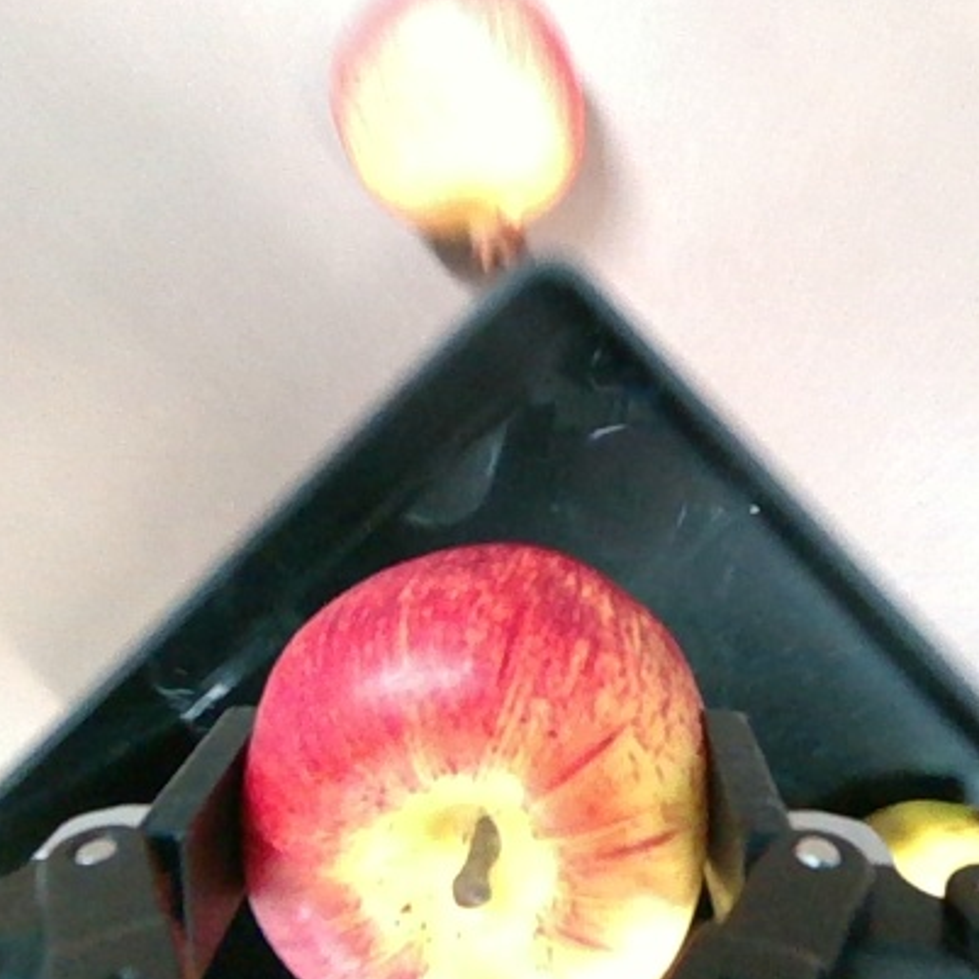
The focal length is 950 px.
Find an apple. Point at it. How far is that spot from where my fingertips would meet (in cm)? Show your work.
Where the fingertips would meet: pixel (484, 781), depth ≈ 16.4 cm
Apple: pixel (473, 780), depth ≈ 12.6 cm
Forward = object depth − fingertip depth = 12.6 − 16.4 = -3.8 cm
Right of the fingertips ≈ 0.1 cm
Down from the fingertips ≈ -1.5 cm
Straight-line distance = √(forward² + right² + down²) = √((-3.8)² + 0.1² + (-1.5)²) = 4.1 cm
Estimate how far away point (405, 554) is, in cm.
34.2
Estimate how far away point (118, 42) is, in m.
0.35
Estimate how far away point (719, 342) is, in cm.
32.3
